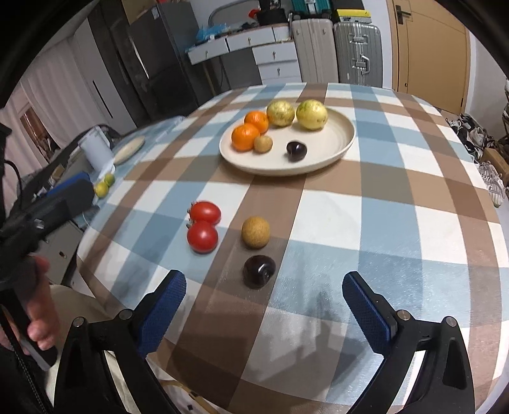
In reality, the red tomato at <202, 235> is 1.2 in wide.
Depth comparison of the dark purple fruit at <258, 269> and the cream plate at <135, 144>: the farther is the cream plate.
